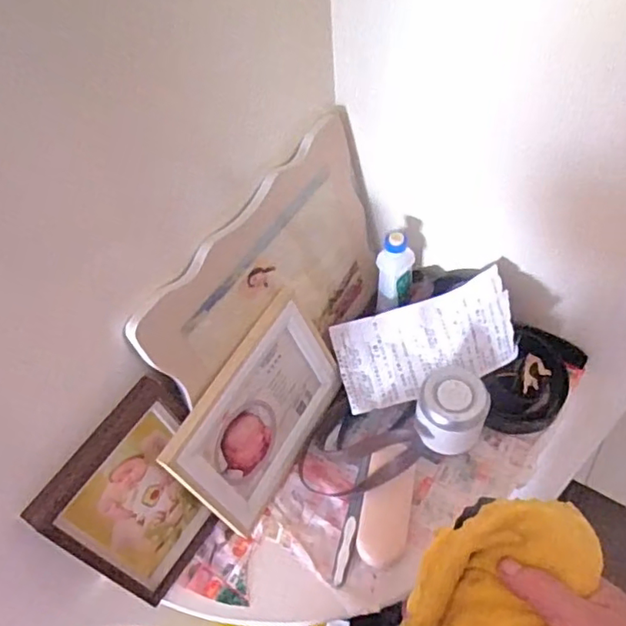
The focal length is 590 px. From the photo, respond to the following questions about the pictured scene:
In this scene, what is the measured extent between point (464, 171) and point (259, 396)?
0.33 metres

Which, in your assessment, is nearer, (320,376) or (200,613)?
(200,613)

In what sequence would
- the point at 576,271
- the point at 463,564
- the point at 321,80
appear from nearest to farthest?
the point at 463,564, the point at 321,80, the point at 576,271

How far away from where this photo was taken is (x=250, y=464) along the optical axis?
2.039 feet

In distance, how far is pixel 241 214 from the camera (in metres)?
0.55

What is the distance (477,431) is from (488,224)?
0.23 m

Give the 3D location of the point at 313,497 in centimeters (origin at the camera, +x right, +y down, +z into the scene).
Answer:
(0.0, 20.4, 65.5)

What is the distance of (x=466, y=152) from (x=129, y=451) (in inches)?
17.89

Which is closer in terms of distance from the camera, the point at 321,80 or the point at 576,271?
the point at 321,80

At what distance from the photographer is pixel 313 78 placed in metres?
0.56

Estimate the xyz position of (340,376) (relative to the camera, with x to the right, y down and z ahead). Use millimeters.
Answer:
(32, 75, 699)

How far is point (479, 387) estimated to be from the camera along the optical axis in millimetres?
610

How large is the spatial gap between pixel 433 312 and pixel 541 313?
125 mm

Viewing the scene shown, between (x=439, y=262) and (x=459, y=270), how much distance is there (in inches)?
1.02

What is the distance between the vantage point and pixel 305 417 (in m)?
0.68

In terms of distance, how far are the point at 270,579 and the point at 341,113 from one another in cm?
49.2

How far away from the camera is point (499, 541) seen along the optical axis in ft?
1.26

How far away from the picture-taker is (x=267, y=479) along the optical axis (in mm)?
646

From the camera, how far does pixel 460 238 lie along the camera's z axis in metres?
0.70

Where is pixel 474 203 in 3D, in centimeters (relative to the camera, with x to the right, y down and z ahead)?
(18.1, -12.3, 66.4)

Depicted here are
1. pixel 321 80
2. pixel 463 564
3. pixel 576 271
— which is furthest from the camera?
pixel 576 271

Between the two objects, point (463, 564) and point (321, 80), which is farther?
point (321, 80)

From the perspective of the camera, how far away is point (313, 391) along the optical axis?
0.68 m
